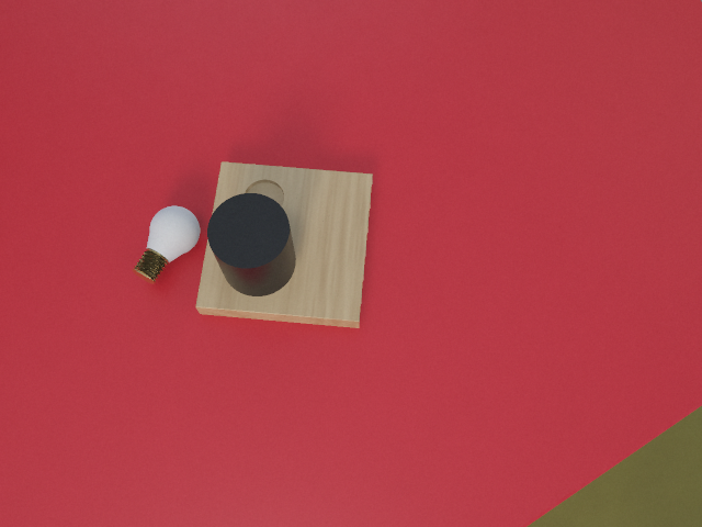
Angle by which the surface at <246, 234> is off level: 0°
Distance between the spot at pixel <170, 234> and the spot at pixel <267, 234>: 7.5 cm
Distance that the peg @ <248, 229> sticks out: 5.0 cm
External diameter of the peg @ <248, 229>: 4.7 cm
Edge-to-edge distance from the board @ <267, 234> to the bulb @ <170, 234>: 0.6 cm
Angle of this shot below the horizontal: 69°
